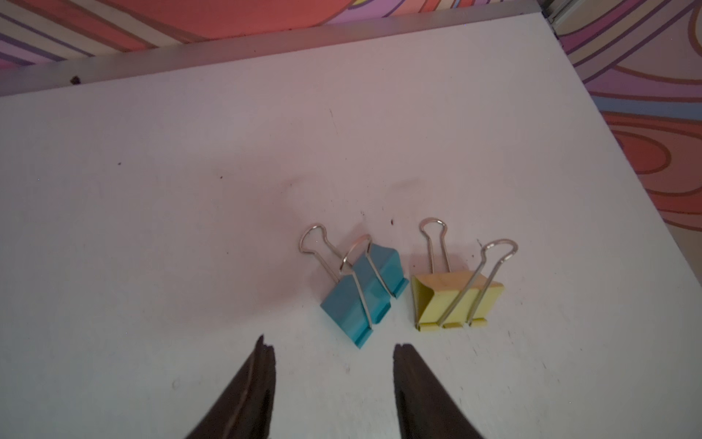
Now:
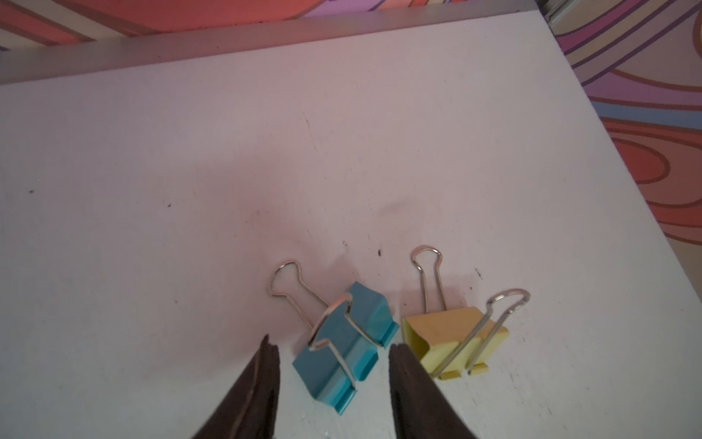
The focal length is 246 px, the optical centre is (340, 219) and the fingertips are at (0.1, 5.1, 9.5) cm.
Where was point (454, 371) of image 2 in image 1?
[456, 323]
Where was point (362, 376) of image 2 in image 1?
[377, 320]
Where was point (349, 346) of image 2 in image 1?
[368, 281]
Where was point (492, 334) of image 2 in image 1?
[487, 284]
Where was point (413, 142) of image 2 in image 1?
[422, 131]
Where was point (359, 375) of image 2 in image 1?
[375, 319]
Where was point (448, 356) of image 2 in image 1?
[450, 304]
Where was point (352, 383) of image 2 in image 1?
[369, 324]
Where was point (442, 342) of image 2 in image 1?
[445, 289]
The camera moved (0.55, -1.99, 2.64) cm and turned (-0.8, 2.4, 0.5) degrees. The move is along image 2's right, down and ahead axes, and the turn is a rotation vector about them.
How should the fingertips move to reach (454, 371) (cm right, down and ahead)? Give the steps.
Same point in image 1: (456, 323)
Lens distortion: small
With the camera's turn undone = (456, 323) rotated by (0.8, -2.4, -0.5) degrees = (444, 316)
Shift in y = 316 − 371 = -55 px
Pixels from centre = 316 − 219 = 97 px
Depth = (focal length × move down − pixels from centre × move ahead) / shift = (246 × (-1.99) − 97 × 2.64) / (-55) = (-489.54 − 256.08) / (-55) = -745.62 / (-55) = 13.6 cm
Right of the camera ≈ 6.4 cm
Down from the camera ≈ 7.9 cm
Offset = (right, down, depth) − fingertips = (6.4, 7.9, 13.6) − (0.1, 5.1, 9.5) = (6.3, 2.8, 4.1) cm
Between the fingers? no
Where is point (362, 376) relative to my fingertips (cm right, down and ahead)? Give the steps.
Same point in image 1: (377, 320)
Lens distortion: small
With the camera's turn undone = (377, 320) rotated by (0.8, -2.4, -0.5) degrees = (367, 315)
Shift in y = 315 − 376 = -61 px
Pixels from centre = 315 − 219 = 96 px
Depth = (focal length × move down − pixels from centre × move ahead) / shift = (246 × (-1.99) − 96 × 2.64) / (-61) = (-489.54 − 253.44) / (-61) = -742.98 / (-61) = 12.2 cm
Right of the camera ≈ 1.1 cm
Down from the camera ≈ 7.3 cm
Offset = (right, down, depth) − fingertips = (1.1, 7.3, 12.2) − (0.1, 5.1, 9.5) = (1.0, 2.2, 2.7) cm
Between the fingers? no
